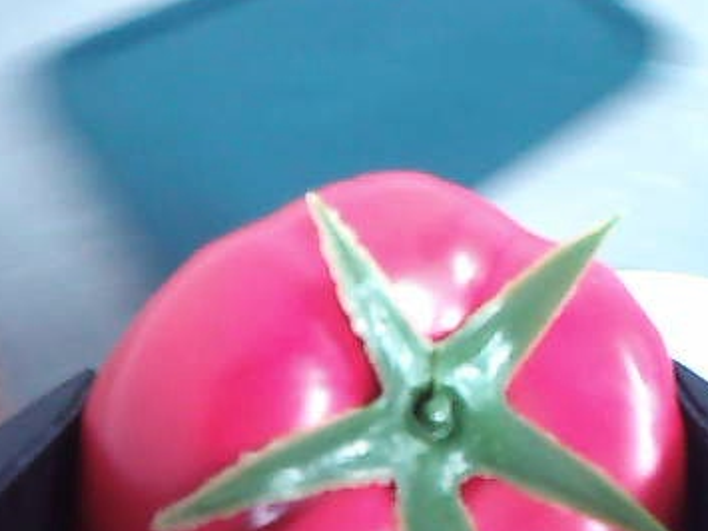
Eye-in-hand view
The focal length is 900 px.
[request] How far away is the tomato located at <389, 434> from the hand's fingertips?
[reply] 1.5 in.
